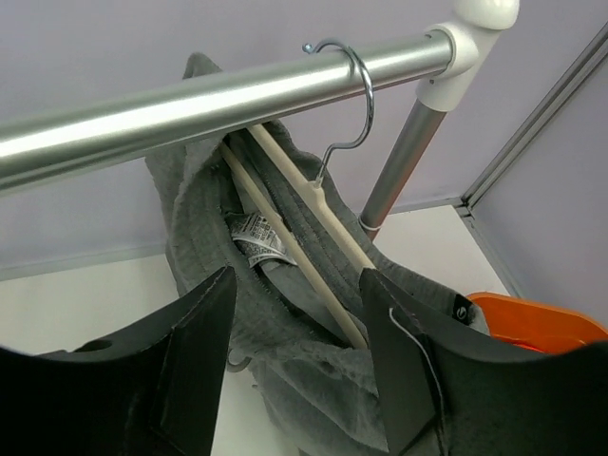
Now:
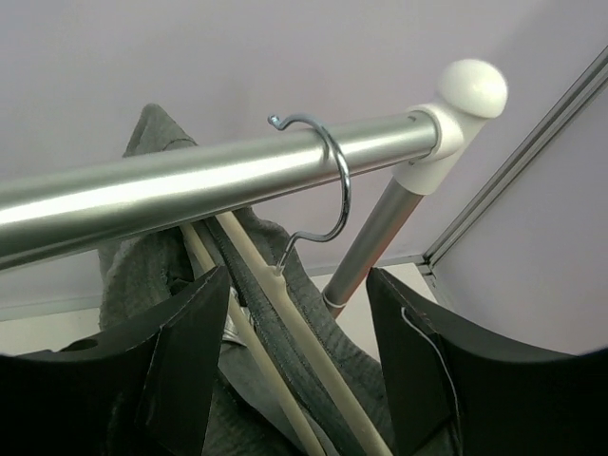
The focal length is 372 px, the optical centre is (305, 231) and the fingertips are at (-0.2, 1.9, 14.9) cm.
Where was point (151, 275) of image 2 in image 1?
[208, 205]
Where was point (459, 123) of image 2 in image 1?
[473, 38]
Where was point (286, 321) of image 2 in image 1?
[329, 229]
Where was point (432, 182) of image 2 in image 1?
[452, 98]
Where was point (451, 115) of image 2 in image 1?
[466, 31]
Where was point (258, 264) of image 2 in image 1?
[299, 180]
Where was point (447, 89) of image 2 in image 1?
[462, 6]
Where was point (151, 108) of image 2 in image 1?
[196, 56]
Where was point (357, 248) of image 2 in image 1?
[386, 175]
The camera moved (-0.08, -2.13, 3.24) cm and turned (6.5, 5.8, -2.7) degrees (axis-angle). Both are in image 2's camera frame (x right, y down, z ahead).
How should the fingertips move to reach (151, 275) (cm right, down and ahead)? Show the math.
Same point in image 1: (208, 205)
Lens distortion: small
Corrected for the turn = (208, 205) rotated by (-6.5, -5.8, 2.7) degrees = (167, 242)
Shift in y = 242 − 275 = -33 px
Pixels from centre = 242 − 231 = 11 px
Depth = (focal length × move down − pixels from centre × move ahead) ÷ shift = (372 × (-2.13) − 11 × 3.24) ÷ (-33) = (-792.36 − 35.64) ÷ (-33) = -828 ÷ (-33) = 25.1 cm
Right of the camera = (x − centre x) × depth ÷ focal length = (151 − 305) × 25.1 ÷ 372 = -10.4 cm
Down from the camera = (y − centre y) × depth ÷ focal length = (275 − 231) × 25.1 ÷ 372 = 3.0 cm
Offset = (right, down, depth) − fingertips = (-10.4, 3.0, 25.1) − (-0.2, 1.9, 14.9) = (-10.2, 1.1, 10.2) cm
Is that point where the fingertips would close? no
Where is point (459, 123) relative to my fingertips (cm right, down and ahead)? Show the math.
Same point in image 1: (473, 38)
Lens distortion: small
Corrected for the turn = (473, 38) rotated by (-6.5, -5.8, 2.7) degrees = (430, 101)
Shift in x = 430 − 459 = -29 px
Pixels from centre = 430 − 305 = 125 px
Depth = (focal length × move right − pixels from centre × move ahead) ÷ shift = (372 × (-0.08) − 125 × 3.24) ÷ (-29) = (-29.76 − 405) ÷ (-29) = -434.76 ÷ (-29) = 15.0 cm
Right of the camera = (x − centre x) × depth ÷ focal length = (459 − 305) × 15.0 ÷ 372 = 6.2 cm
Down from the camera = (y − centre y) × depth ÷ focal length = (123 − 231) × 15.0 ÷ 372 = -4.4 cm
Offset = (right, down, depth) − fingertips = (6.2, -4.4, 15.0) − (-0.2, 1.9, 14.9) = (6.4, -6.3, 0.1) cm
Is that point where the fingertips would close? no
